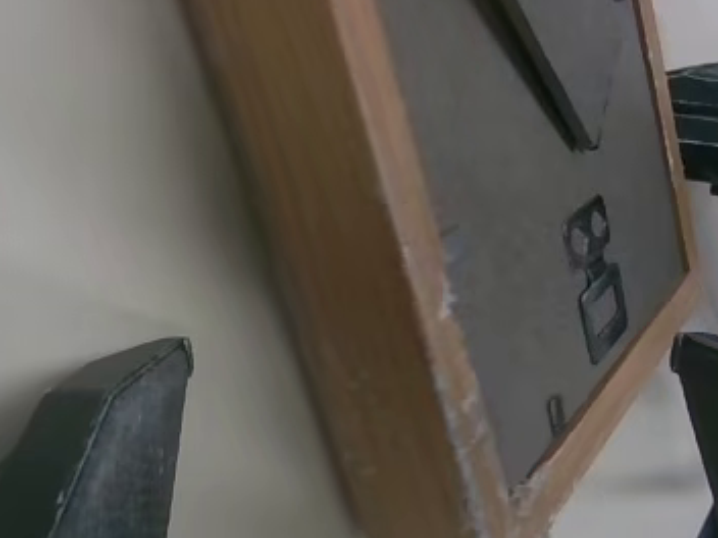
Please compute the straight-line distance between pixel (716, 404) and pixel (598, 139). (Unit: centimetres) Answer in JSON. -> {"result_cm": 7.6}
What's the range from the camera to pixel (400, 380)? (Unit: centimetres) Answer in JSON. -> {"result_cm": 10.2}
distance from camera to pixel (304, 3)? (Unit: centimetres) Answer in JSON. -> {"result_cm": 9.3}
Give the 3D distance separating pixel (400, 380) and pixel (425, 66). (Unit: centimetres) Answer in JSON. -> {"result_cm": 4.2}
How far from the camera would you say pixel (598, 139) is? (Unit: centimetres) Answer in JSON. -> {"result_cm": 15.5}
